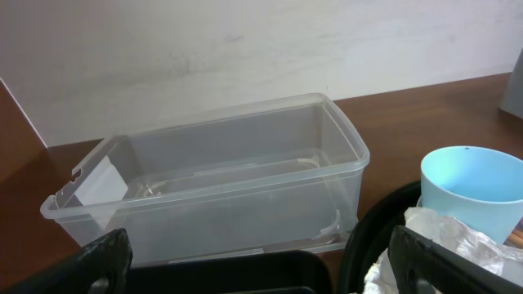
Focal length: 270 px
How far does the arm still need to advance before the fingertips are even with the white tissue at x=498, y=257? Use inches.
2
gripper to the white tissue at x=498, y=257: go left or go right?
right
